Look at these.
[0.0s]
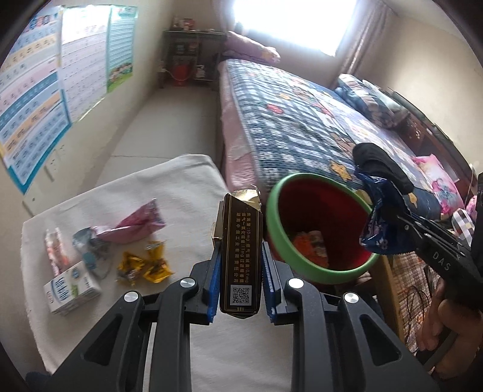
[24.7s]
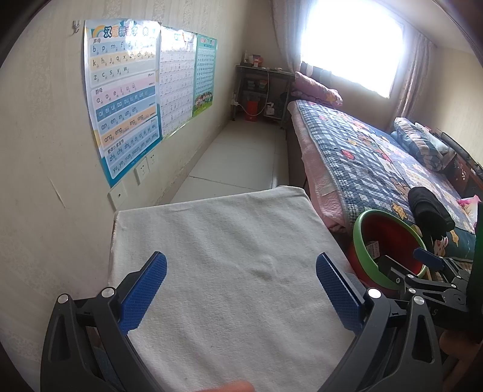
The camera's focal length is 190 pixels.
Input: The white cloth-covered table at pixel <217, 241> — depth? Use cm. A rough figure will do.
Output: 40
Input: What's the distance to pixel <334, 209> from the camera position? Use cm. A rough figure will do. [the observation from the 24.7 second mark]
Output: 49
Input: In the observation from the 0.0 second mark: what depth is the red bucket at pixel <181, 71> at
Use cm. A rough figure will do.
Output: 166
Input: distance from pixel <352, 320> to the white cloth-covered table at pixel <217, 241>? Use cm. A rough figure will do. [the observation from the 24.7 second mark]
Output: 35
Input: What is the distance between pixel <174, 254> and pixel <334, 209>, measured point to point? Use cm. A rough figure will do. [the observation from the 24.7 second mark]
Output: 43
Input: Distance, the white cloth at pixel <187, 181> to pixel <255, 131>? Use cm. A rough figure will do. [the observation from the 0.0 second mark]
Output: 25
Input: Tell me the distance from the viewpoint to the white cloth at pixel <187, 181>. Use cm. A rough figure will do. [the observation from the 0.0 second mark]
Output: 40
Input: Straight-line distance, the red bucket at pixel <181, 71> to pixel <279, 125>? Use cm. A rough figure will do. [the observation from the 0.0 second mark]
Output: 185
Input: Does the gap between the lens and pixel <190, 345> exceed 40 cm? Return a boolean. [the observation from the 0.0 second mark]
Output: False
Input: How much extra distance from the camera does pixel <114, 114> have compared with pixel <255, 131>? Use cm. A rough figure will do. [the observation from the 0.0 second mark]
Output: 39
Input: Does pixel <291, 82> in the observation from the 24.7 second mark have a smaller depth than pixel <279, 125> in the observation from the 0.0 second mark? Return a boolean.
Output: False
